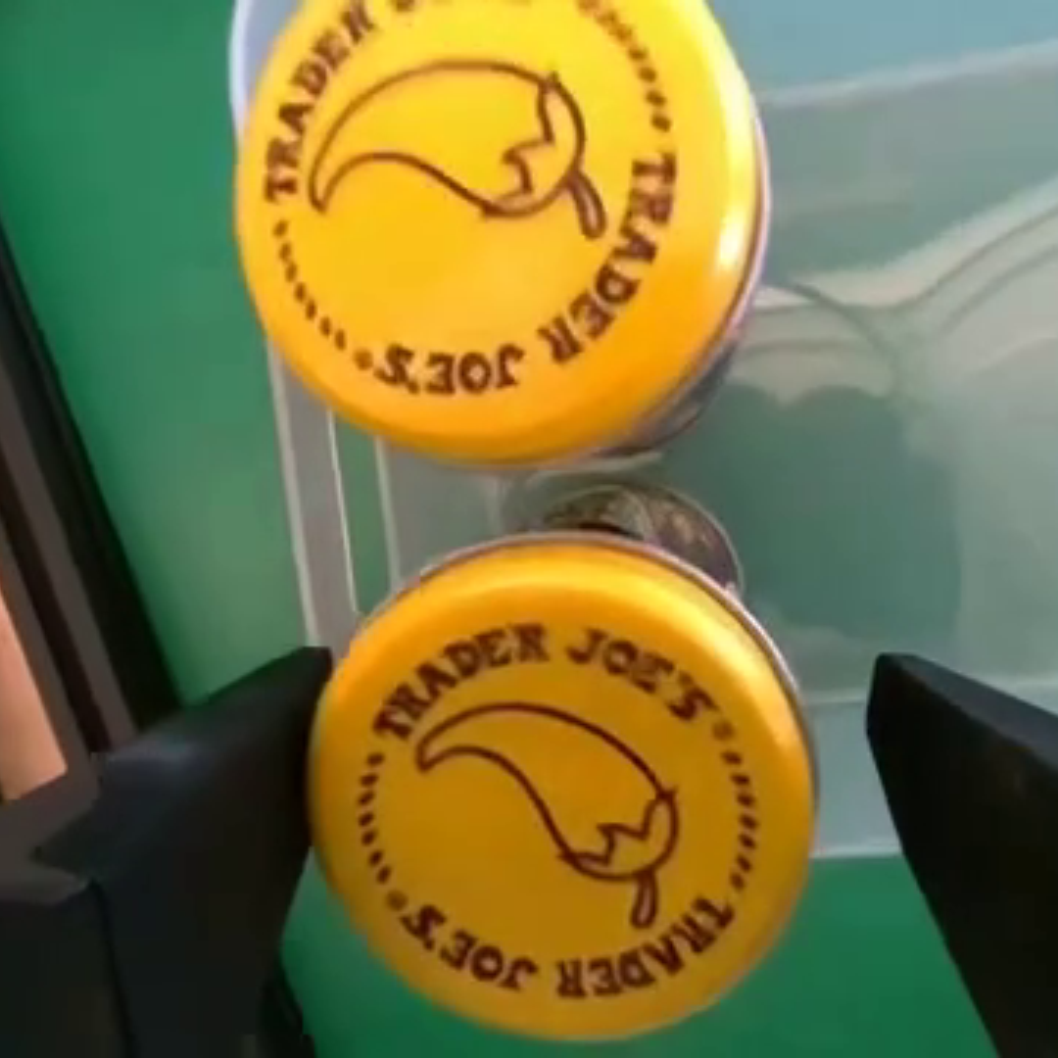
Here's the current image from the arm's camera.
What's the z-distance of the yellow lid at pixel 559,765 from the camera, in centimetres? Roughly 8.5 cm.
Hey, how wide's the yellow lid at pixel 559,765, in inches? Something like 1.8 in.
